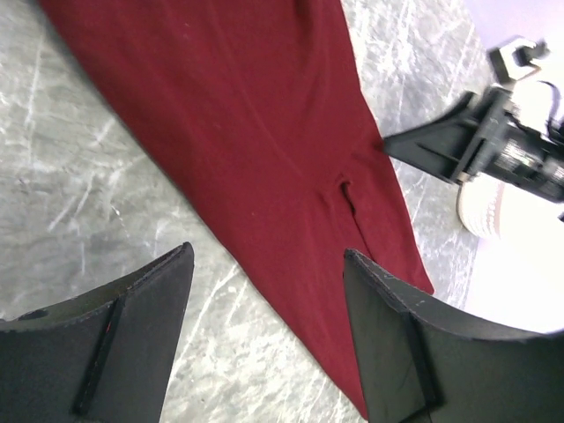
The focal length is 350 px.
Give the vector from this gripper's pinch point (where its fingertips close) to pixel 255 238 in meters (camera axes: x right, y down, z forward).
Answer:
(-0.016, 0.004, 0.149)

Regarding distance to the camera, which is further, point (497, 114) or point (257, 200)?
point (497, 114)

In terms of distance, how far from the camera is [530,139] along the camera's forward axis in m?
0.358

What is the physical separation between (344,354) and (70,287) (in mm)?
345

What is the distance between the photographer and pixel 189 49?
0.233m

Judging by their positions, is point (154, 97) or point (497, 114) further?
point (497, 114)

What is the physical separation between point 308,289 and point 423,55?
0.374 meters

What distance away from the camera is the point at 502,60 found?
0.367 metres

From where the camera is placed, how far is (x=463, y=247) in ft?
2.487

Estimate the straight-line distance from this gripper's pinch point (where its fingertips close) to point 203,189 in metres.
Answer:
0.123

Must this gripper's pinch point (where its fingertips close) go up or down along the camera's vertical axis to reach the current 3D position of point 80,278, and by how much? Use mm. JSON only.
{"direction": "down", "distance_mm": 22}

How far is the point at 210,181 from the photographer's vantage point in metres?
0.259

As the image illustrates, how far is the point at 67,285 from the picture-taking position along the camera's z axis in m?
0.208

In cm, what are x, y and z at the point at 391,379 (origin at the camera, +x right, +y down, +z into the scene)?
(2.7, 4.1, 8.4)

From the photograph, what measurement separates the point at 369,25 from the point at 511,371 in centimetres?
42.2

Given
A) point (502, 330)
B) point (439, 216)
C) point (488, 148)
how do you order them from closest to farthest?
1. point (502, 330)
2. point (488, 148)
3. point (439, 216)

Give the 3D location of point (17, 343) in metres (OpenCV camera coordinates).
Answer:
(-0.040, 0.020, 0.052)

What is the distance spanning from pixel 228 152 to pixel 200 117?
1.35 inches

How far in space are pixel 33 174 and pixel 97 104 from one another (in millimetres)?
54

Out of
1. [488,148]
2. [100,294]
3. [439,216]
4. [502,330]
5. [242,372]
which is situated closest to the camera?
[502,330]

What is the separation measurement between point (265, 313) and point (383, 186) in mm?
223

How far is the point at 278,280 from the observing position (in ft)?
1.089

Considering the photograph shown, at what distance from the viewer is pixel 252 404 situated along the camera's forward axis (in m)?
0.342

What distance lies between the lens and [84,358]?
6.9cm

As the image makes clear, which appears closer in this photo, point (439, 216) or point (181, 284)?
point (181, 284)

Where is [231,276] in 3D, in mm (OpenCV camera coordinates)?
(-43, 54, 298)

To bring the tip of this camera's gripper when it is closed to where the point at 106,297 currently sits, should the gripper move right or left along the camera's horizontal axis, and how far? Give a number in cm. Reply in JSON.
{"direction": "left", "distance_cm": 3.9}
